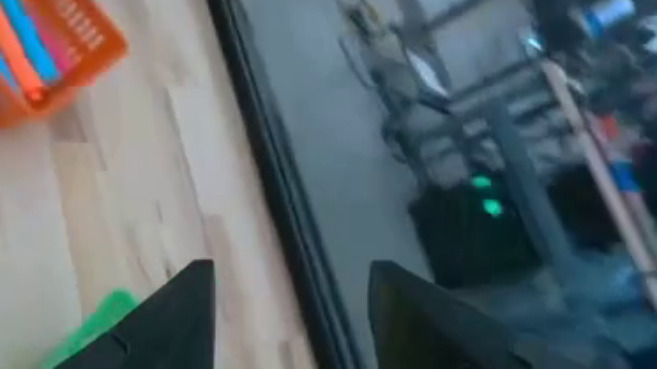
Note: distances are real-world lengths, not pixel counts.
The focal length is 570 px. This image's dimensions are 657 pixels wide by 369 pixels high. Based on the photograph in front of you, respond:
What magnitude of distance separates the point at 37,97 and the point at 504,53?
2.963 m

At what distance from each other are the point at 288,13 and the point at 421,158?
1020 millimetres

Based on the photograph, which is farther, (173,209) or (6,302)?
(173,209)

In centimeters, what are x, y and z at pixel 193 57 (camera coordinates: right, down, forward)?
(-13.3, -12.5, 54.7)

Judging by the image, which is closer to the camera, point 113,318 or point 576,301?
point 113,318

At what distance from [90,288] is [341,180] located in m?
2.213

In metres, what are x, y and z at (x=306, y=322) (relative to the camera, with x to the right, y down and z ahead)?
(-0.022, 0.126, 0.528)

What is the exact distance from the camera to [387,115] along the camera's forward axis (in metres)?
3.062

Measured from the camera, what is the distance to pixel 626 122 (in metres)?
2.867

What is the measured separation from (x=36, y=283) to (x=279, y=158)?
292 mm

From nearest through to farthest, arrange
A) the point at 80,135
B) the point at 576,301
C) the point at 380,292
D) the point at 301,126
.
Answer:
1. the point at 380,292
2. the point at 80,135
3. the point at 301,126
4. the point at 576,301

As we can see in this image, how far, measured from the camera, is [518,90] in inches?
118.22

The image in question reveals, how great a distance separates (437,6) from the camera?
3164 mm

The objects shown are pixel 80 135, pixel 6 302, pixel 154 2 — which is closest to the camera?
pixel 6 302

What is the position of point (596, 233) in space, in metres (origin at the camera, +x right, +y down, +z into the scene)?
(1.210, 0.227, 2.849)

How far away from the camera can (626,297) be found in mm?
2826

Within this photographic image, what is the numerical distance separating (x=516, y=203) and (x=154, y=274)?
2737mm

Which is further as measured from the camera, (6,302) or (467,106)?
(467,106)

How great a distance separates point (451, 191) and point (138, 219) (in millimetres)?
2749

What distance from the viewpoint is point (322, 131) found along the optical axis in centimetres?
259.3

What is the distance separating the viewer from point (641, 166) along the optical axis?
2.849 metres

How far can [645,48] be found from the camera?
112.34 inches

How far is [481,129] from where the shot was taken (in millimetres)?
3045
